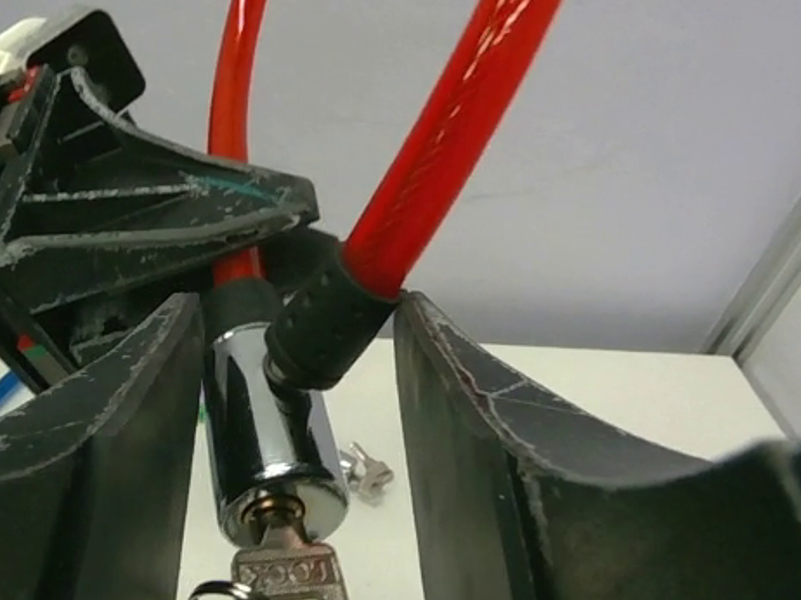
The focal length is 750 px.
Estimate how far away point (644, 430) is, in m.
0.652
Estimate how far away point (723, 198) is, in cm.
67.0
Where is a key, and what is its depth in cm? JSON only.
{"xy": [286, 569], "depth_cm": 11.8}
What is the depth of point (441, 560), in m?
0.089
